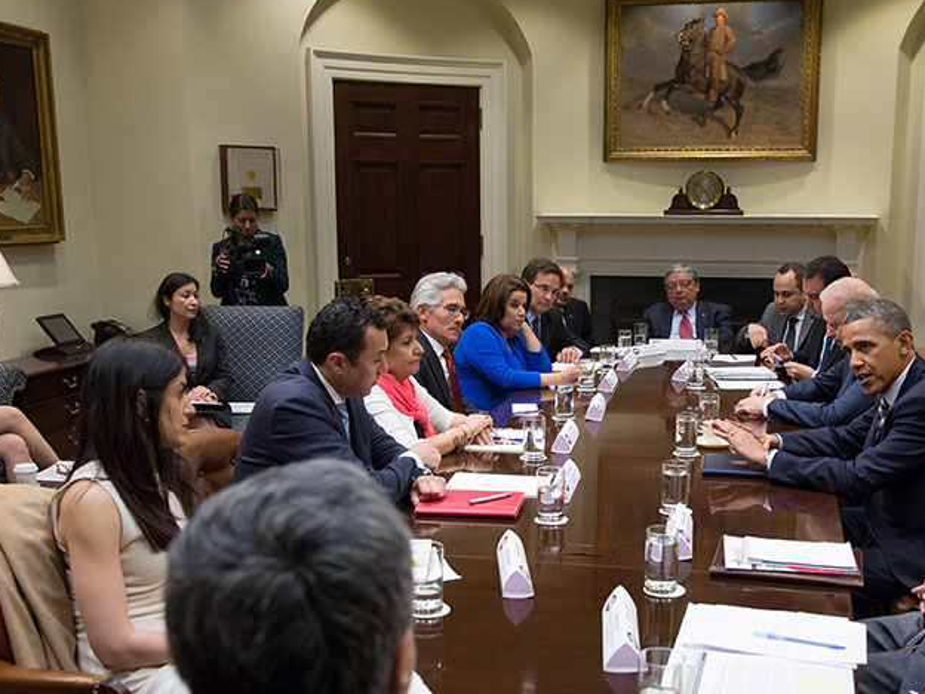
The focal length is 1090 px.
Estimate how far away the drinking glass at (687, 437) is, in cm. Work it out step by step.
Edge pixels: (688, 409), (687, 459)
Physical size ≈ 15.9 cm
Apparent size = sqrt((688 - 687)^2 + (459 - 409)^2) = 50 px
Depth = focal length * physical size / apparent size = 1090 * 15.9 / 50 = 346.6 cm
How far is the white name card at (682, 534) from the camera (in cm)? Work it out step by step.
Edge pixels: (679, 503), (679, 560)
Physical size ≈ 13.4 cm
Apparent size = 560 - 503 = 57 px
Depth = focal length * physical size / apparent size = 1090 * 13.4 / 57 = 256.2 cm
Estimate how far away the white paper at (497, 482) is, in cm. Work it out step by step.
Edge pixels: (448, 480), (537, 487)
Physical size ≈ 26.4 cm
Apparent size = sqrt((537 - 448)^2 + (487 - 480)^2) = 89 px
Depth = focal length * physical size / apparent size = 1090 * 26.4 / 89 = 323.3 cm
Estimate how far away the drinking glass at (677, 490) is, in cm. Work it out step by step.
Edge pixels: (673, 457), (670, 513)
Physical size ≈ 15.0 cm
Apparent size = sqrt((673 - 670)^2 + (513 - 457)^2) = 56 px
Depth = focal length * physical size / apparent size = 1090 * 15.0 / 56 = 292.0 cm
